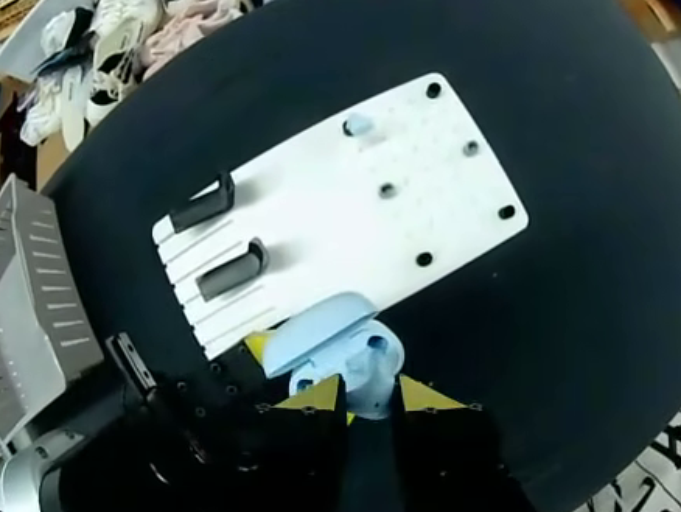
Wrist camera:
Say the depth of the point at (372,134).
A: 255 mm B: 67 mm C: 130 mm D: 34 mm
A
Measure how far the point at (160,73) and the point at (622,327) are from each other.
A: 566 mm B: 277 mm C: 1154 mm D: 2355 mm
A
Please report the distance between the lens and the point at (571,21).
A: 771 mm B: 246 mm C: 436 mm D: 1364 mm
B
